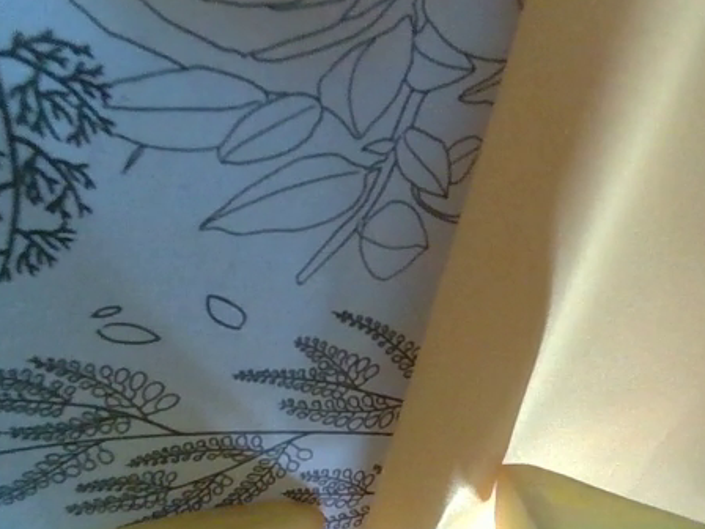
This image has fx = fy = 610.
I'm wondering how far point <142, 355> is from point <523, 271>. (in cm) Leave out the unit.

4.8

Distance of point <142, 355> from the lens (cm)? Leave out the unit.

6.8

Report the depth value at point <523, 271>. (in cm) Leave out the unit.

7.9

